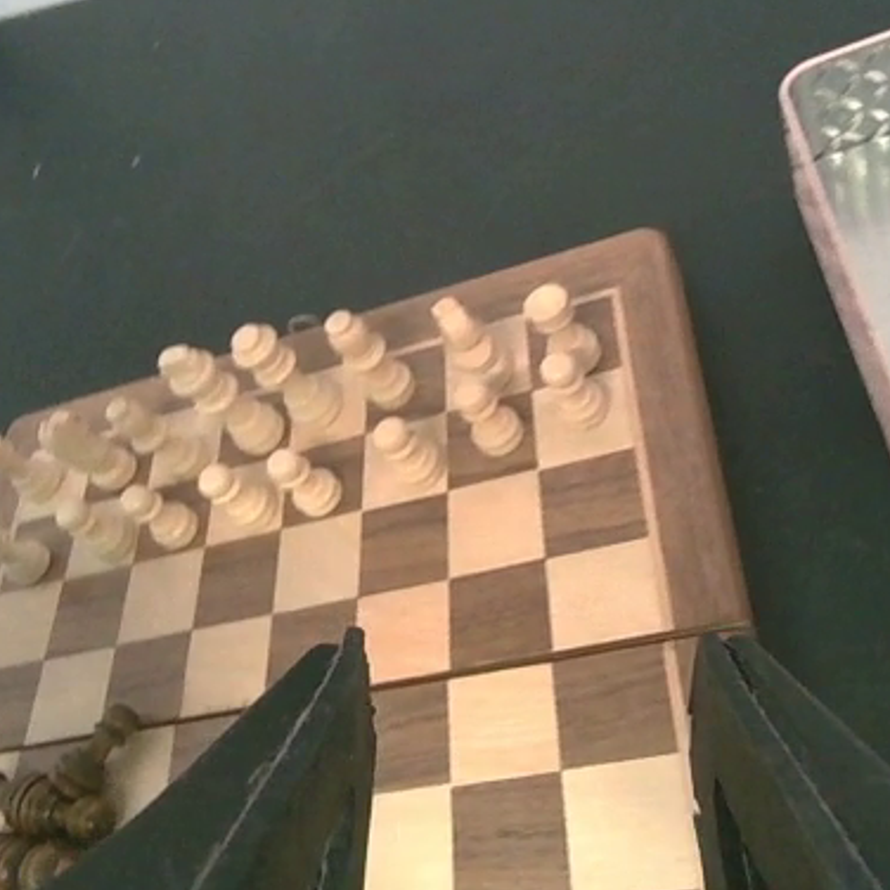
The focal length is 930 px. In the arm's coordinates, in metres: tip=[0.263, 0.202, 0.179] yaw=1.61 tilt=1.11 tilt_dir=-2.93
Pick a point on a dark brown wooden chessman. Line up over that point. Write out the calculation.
Dark brown wooden chessman: pixel (36, 813)
Where the gripper would land: (767, 888)
Error right in the picture: about -0.202 m
Error up in the picture: about 0.023 m
Picture right, in the arm's axes = (cos(yaw), sin(yaw)) = (cos(1.61), sin(1.61)) = (-0.039, 0.999)
Picture up, in the arm's axes = (-sin(yaw), cos(yaw)) = (-0.999, -0.039)
Move = error right * picture right + error up * picture up = -0.202 * (-0.039, 0.999) + 0.023 * (-0.999, -0.039) = (-0.015, -0.203) m
Goal = tip + move = (0.263, 0.202) + (-0.015, -0.203) = (0.248, -0.001) m
Length of the move = sqrt((-0.015)^2 + (-0.203)^2) = 0.204 m
Lined up before the move (within 0.02 m)? 0.204 >= 0.02, so no
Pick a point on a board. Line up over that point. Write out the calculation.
Board: pixel (590, 540)
Where the gripper would land: (767, 888)
Error right in the picture: about -0.034 m
Error up in the picture: about 0.087 m
Picture right, in the arm's axes = (cos(yaw), sin(yaw)) = (cos(1.61), sin(1.61)) = (-0.039, 0.999)
Picture up, in the arm's axes = (-sin(yaw), cos(yaw)) = (-0.999, -0.039)
Move = error right * picture right + error up * picture up = -0.034 * (-0.039, 0.999) + 0.087 * (-0.999, -0.039) = (-0.086, -0.037) m
Goal = tip + move = (0.263, 0.202) + (-0.086, -0.037) = (0.177, 0.165) m
Length of the move = sqrt((-0.086)^2 + (-0.037)^2) = 0.094 m
Lined up before the move (within 0.02 m)? 0.094 >= 0.02, so no
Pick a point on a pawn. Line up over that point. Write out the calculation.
Pawn: pixel (315, 493)
Where the gripper would land: (767, 888)
Error right in the picture: about -0.123 m
Error up in the picture: about 0.115 m
Picture right, in the arm's axes = (cos(yaw), sin(yaw)) = (cos(1.61), sin(1.61)) = (-0.039, 0.999)
Picture up, in the arm's axes = (-sin(yaw), cos(yaw)) = (-0.999, -0.039)
Move = error right * picture right + error up * picture up = -0.123 * (-0.039, 0.999) + 0.115 * (-0.999, -0.039) = (-0.110, -0.127) m
Goal = tip + move = (0.263, 0.202) + (-0.110, -0.127) = (0.153, 0.075) m
Length of the move = sqrt((-0.110)^2 + (-0.127)^2) = 0.168 m
Lined up before the move (within 0.02 m)? 0.168 >= 0.02, so no
